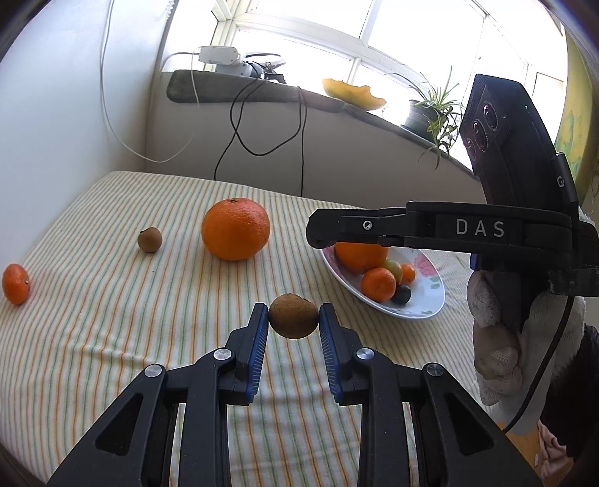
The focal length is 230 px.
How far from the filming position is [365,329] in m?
0.21

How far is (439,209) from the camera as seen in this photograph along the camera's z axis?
63 mm

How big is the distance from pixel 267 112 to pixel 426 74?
1350 mm

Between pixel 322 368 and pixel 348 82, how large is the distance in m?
1.37

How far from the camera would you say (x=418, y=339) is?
214mm

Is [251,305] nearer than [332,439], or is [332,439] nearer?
[332,439]

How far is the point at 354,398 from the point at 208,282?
17.7 centimetres

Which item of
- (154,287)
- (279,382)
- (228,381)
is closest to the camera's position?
(228,381)

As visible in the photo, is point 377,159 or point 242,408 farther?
point 377,159

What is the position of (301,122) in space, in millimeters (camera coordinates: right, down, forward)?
(7, -282, 490)

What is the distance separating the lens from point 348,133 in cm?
52.7

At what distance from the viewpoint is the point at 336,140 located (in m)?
0.53

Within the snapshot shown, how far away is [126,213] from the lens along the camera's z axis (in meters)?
0.24

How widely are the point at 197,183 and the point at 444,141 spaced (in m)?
0.57

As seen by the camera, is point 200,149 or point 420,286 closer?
point 420,286

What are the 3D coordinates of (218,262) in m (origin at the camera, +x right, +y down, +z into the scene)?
(-0.084, 0.019, 0.231)

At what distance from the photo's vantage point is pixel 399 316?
0.630ft

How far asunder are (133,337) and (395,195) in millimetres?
703

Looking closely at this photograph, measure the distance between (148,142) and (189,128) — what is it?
0.12m

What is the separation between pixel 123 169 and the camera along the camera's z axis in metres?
0.37

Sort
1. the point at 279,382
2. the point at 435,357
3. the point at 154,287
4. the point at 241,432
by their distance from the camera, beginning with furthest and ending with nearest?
the point at 435,357
the point at 154,287
the point at 279,382
the point at 241,432

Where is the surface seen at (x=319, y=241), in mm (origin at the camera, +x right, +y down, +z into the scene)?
(11, -1, 124)

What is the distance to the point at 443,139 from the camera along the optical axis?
485 millimetres
